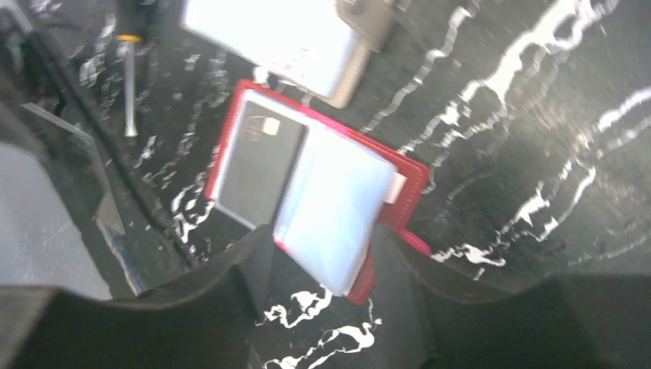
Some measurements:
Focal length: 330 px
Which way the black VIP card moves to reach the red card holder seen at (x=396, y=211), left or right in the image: right.
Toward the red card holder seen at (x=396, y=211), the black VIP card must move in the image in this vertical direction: down.
